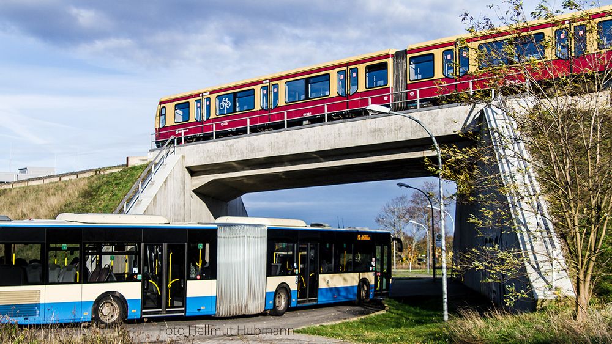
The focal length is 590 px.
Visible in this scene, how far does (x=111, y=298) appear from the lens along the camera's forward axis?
16.4 m

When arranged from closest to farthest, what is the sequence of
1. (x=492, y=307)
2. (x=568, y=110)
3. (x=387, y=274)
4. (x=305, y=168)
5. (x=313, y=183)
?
(x=568, y=110) < (x=492, y=307) < (x=387, y=274) < (x=305, y=168) < (x=313, y=183)

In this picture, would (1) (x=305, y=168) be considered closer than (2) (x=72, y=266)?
No

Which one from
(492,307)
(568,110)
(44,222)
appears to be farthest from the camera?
(492,307)

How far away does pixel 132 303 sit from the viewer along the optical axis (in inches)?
653

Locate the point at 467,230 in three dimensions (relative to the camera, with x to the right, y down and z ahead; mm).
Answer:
(8146, 2937, 29844)

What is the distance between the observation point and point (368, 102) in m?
28.8

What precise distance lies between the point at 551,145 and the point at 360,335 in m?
6.52

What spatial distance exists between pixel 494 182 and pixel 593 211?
13.6 feet

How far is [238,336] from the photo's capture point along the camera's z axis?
14.3m

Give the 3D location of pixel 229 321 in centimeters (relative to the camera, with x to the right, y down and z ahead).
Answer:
(-237, 461, 1823)

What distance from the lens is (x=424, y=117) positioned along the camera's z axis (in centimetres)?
2502

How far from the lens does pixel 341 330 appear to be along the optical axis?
640 inches

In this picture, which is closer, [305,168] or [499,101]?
[499,101]

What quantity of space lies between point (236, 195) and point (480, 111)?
1977 centimetres

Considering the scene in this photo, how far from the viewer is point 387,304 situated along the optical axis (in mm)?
24094

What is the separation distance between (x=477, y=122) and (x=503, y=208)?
7.64 metres

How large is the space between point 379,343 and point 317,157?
16.2m

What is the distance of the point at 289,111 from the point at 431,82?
7480 mm

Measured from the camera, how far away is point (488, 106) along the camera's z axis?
585 inches

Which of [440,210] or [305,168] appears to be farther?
[305,168]

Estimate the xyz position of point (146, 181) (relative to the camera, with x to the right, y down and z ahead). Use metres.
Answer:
(-7.93, 0.46, 29.38)

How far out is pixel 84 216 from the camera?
54.2ft
